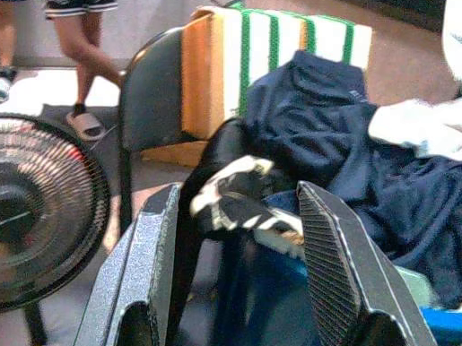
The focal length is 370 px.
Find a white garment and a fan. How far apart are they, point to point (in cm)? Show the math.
White garment: at (441, 129), depth ≈ 32.1 cm
Fan: at (6, 203), depth ≈ 56.6 cm
Difference across the image ≈ 51.8 cm
Depth difference = 56.6 − 32.1 = 24.5 cm
Total distance = √(difference across the image² + depth difference²) = √(51.8² + 24.5²) = 57.3 cm
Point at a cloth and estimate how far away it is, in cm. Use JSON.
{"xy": [309, 113], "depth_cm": 40.3}
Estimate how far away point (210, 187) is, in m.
0.270
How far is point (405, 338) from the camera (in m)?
0.061
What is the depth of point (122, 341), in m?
0.065
